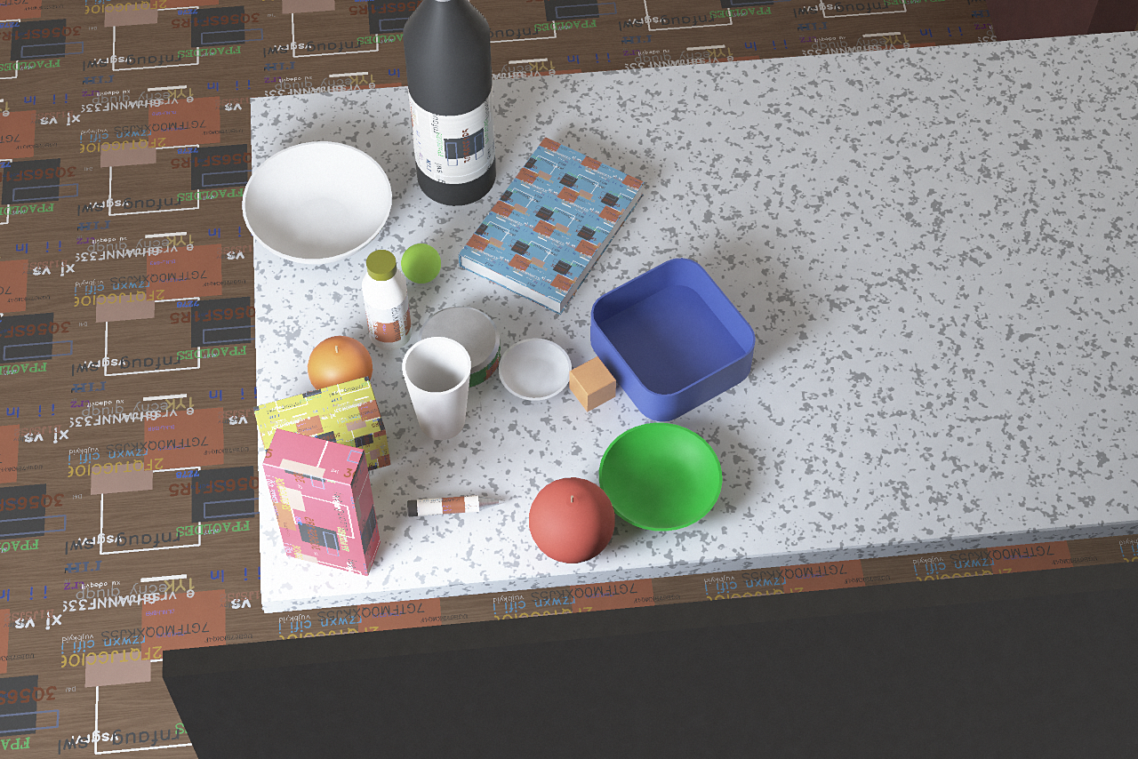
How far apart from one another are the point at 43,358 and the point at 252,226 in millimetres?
1000

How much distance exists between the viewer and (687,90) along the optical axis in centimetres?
222.6

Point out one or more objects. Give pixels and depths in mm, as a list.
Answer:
- cup [436,375]: 1967 mm
- bowl [534,369]: 2023 mm

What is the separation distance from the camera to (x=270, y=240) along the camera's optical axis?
6.864 ft

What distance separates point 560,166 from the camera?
2.14 m

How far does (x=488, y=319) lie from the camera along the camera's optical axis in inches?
79.46

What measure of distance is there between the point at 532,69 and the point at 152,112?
0.64 meters

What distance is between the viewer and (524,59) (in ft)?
10.73

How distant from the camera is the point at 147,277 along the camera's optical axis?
3036 mm

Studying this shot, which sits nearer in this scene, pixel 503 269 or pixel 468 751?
pixel 468 751

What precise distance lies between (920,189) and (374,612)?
1037mm

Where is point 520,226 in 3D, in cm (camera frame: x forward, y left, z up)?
(209.6, 5.2, 16.6)

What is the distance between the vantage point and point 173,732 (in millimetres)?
2644

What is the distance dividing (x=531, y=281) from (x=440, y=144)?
17.3 cm

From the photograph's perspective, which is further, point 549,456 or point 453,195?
point 453,195

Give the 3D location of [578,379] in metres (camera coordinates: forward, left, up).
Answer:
(1.981, -0.010, 0.000)

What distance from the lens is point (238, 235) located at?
121.24 inches
